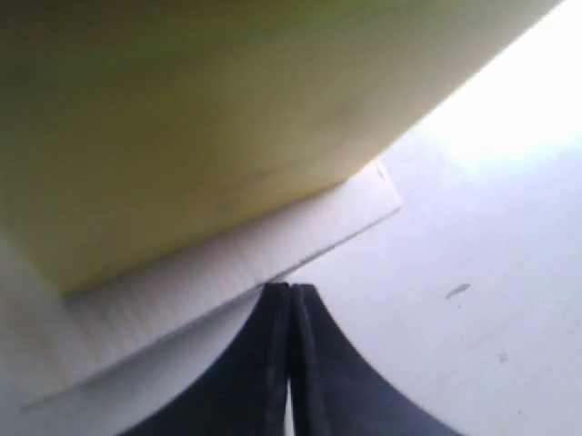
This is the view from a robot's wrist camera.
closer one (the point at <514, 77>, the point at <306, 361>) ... The point at <306, 361>.
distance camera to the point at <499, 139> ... 227 millimeters.
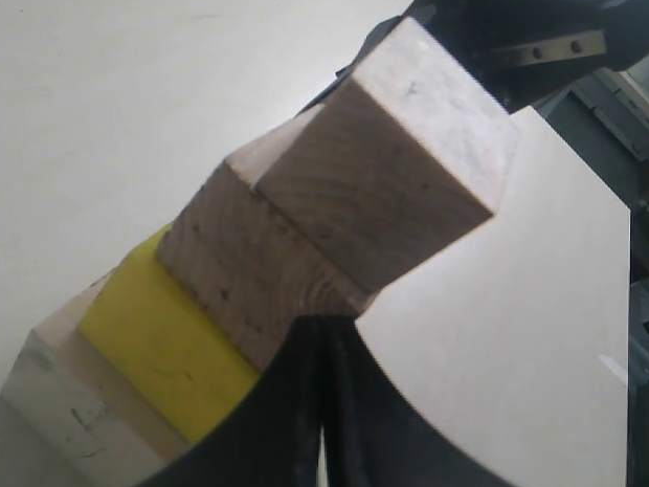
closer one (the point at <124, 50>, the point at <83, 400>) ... The point at <83, 400>.
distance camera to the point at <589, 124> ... 2371 millimeters.
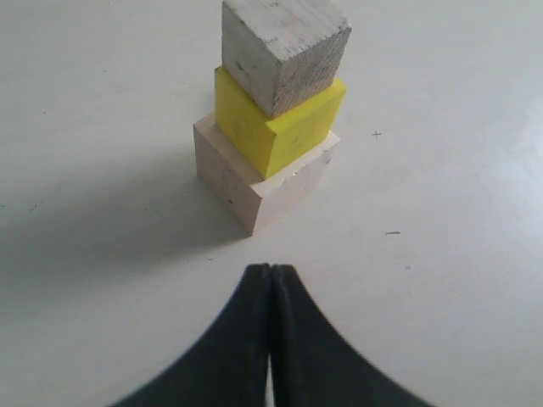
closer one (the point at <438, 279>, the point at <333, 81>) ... The point at <333, 81>.
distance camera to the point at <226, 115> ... 280 millimeters.
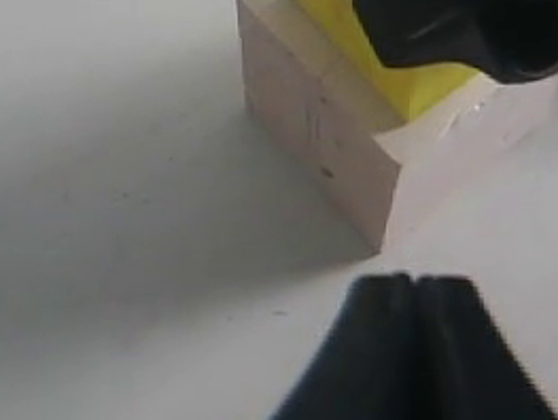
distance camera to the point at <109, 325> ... 365 millimeters.
